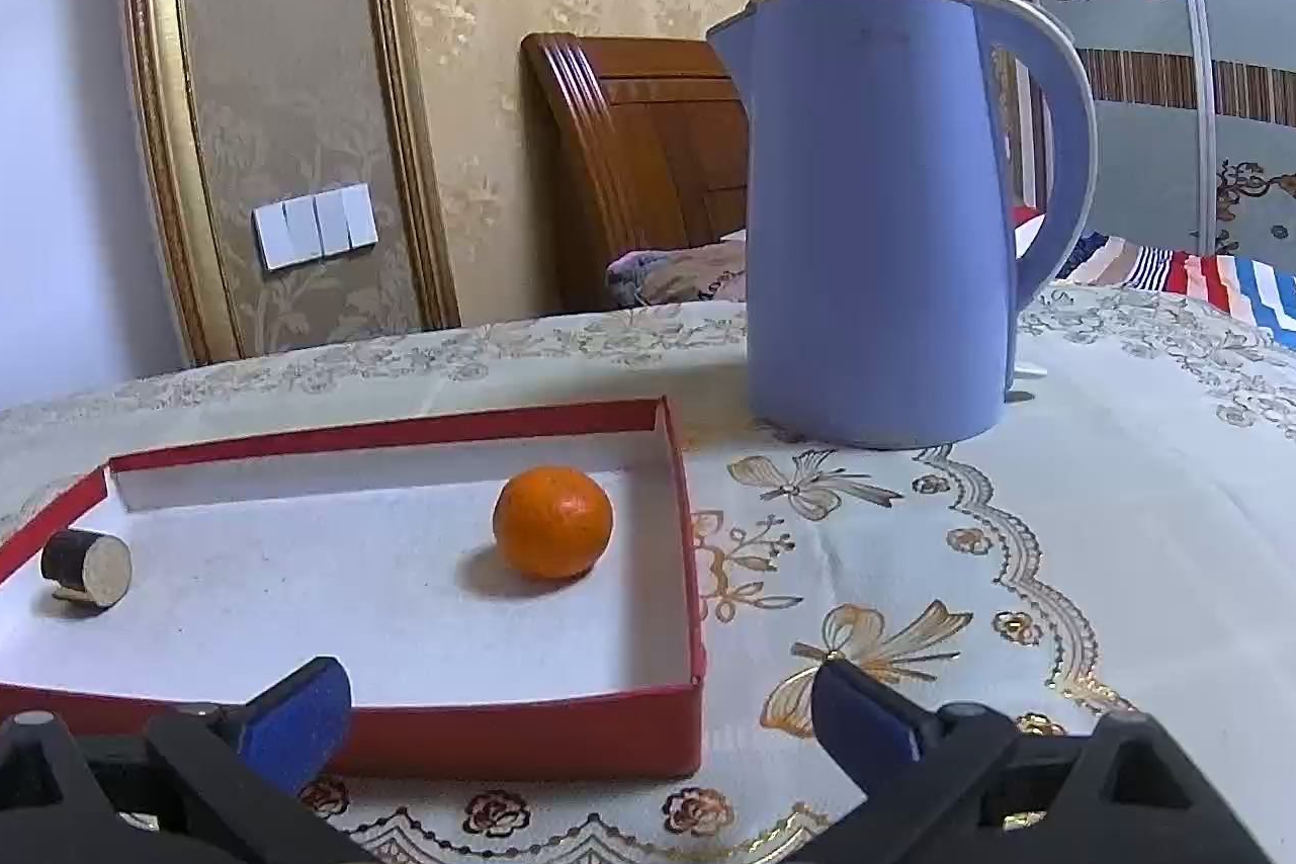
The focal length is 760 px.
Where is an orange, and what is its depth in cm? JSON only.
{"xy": [553, 514], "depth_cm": 26.7}
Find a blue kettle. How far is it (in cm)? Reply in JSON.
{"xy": [891, 290], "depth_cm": 32.8}
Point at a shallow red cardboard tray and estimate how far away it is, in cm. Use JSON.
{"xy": [346, 541], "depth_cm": 32.6}
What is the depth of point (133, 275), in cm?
91.4
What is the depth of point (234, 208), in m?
0.903
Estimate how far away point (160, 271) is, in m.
0.897
